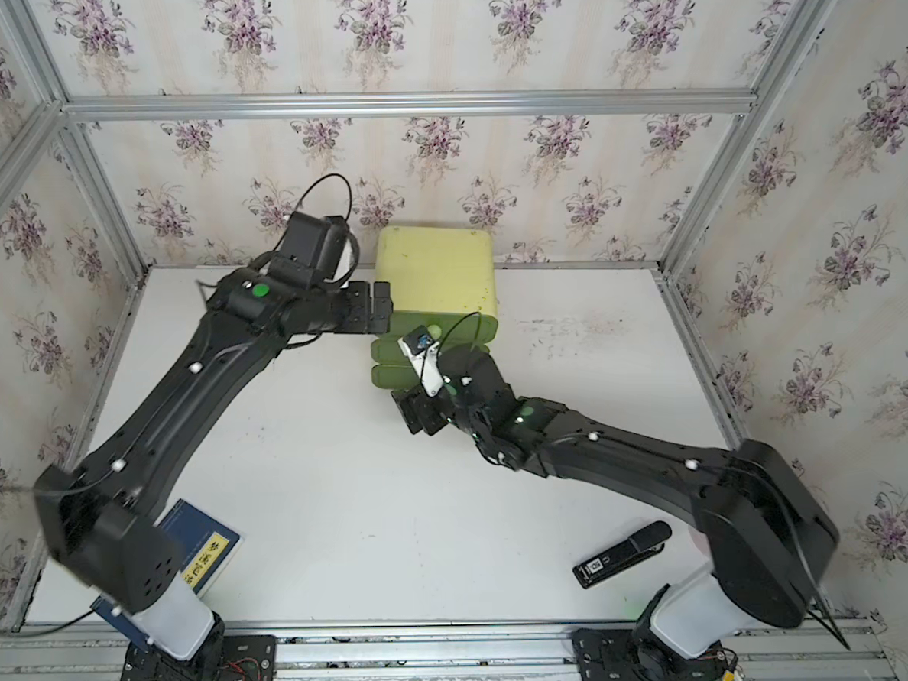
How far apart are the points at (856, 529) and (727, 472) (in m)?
0.548
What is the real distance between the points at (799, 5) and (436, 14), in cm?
55.6
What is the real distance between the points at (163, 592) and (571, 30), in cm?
95.7
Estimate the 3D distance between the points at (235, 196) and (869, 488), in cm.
114.3
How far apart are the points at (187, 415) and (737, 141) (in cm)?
106.3
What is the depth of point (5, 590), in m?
0.836
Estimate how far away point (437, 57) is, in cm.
94.2
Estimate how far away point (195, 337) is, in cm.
50.0
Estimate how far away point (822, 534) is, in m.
0.468
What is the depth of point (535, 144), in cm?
106.1
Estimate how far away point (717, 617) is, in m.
0.552
